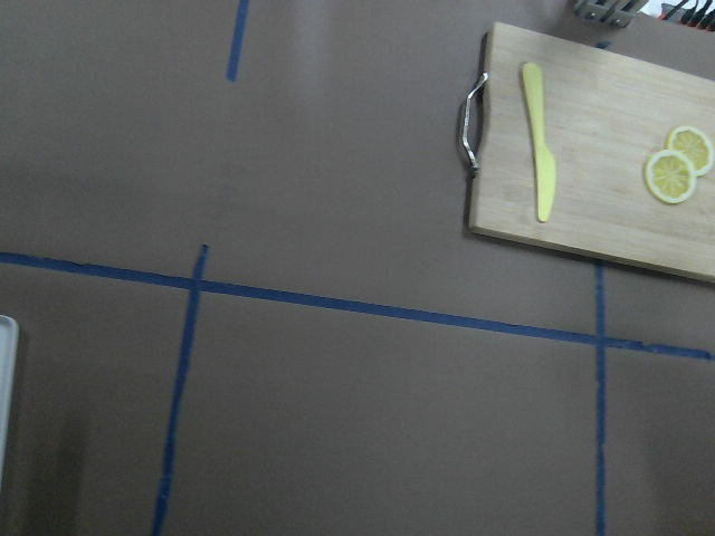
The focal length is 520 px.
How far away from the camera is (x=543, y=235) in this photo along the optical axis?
51.6 cm

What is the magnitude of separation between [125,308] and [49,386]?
0.295 ft

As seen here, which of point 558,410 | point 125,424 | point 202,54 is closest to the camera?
point 125,424

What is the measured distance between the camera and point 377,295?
1.628 feet

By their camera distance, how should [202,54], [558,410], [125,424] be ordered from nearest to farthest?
[125,424]
[558,410]
[202,54]

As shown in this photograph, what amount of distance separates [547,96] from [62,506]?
1.947 ft

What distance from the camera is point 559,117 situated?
0.536m

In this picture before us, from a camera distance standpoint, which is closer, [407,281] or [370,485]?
[370,485]

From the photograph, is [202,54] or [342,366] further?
[202,54]

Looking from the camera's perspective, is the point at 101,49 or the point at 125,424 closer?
the point at 125,424

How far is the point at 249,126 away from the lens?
1.698 feet

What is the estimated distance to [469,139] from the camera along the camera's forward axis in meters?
0.540

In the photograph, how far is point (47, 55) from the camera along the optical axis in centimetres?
51.1

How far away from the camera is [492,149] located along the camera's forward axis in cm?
53.8

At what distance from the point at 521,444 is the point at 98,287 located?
414 millimetres

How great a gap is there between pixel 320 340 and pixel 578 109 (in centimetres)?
35.5

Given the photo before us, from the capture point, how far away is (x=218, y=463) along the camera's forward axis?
45.3 cm

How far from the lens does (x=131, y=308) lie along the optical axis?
1.546 ft

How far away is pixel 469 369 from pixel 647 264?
0.702 feet

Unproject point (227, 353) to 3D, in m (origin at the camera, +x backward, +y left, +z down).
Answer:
(-0.472, 0.119, 0.075)

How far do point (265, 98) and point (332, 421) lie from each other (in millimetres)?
323

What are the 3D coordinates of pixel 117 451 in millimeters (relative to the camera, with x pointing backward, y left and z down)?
(-446, 207, 156)

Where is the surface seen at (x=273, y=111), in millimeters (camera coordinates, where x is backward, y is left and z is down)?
(-523, 85, -161)
